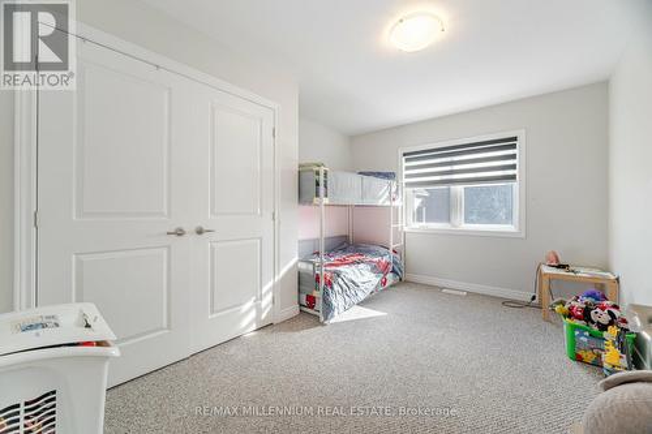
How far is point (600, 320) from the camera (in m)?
1.839
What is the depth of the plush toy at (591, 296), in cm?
225.6
